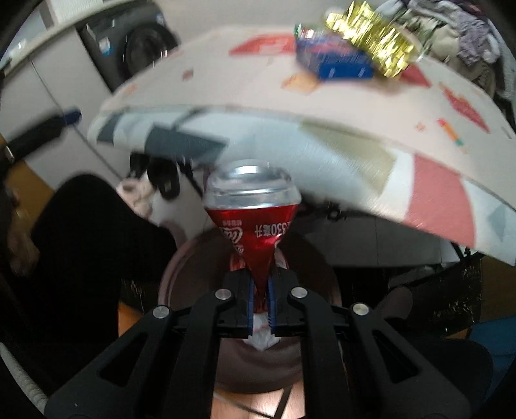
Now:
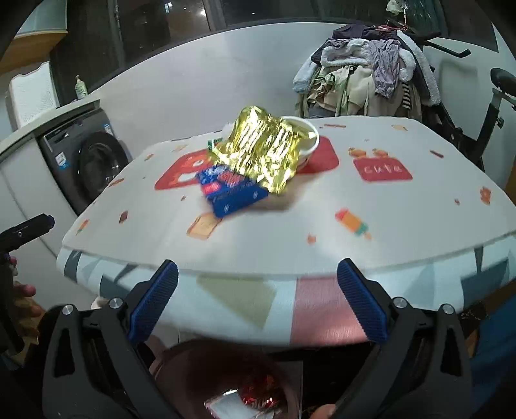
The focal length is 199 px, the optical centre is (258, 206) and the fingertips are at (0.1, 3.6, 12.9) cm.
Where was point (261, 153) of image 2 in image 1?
[375, 38]
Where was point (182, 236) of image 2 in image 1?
[273, 88]
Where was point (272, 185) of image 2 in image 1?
[388, 67]
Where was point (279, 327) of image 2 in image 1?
[398, 199]
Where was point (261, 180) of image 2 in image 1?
[376, 57]
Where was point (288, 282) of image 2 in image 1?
[406, 154]
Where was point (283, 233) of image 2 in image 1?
[393, 112]
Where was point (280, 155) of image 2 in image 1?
[390, 50]
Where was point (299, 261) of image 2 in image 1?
[413, 139]
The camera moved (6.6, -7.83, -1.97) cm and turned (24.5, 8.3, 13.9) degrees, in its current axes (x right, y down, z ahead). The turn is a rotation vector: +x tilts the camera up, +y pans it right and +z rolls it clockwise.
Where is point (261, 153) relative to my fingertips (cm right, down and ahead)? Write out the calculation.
In image 1: (375, 38)
Lens distortion: too large to triangulate
Depth: about 24.8 cm
Right of the camera: about 0.3 cm
Down from the camera: about -6.8 cm
From the fingertips = (right, down, depth) - fingertips = (0.3, -6.8, 24.8) - (0.1, 3.6, 12.9) = (0.2, -10.4, 11.9) cm
Would the fingertips close on that exact spot? no
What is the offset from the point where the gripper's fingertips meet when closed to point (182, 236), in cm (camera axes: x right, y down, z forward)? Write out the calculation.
In image 1: (273, 88)
Lens distortion: too large to triangulate
Depth: about 24.8 cm
Right of the camera: about -10.1 cm
Down from the camera: about 4.0 cm
From the fingertips = (right, down, depth) - fingertips = (-10.1, 4.0, 24.8) - (0.1, 3.6, 12.9) = (-10.2, 0.4, 11.9) cm
Would the fingertips close on that exact spot? no
